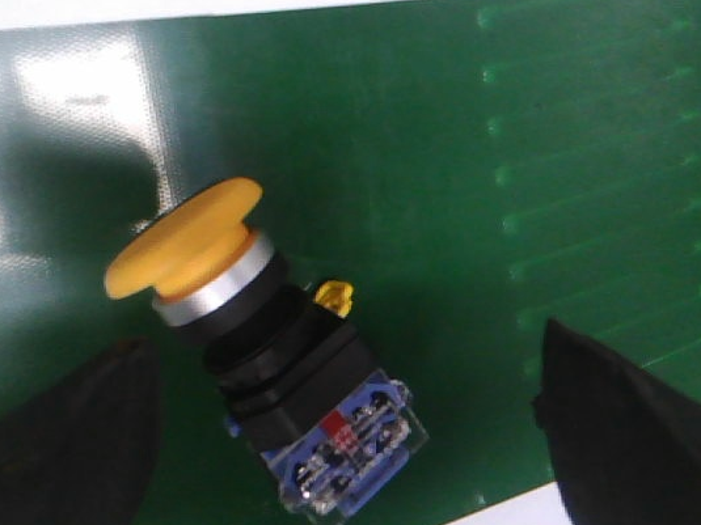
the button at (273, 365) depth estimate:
133 millimetres
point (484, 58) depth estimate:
199 millimetres
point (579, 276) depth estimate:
218 millimetres
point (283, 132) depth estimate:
179 millimetres
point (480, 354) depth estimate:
210 millimetres
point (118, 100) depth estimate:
165 millimetres
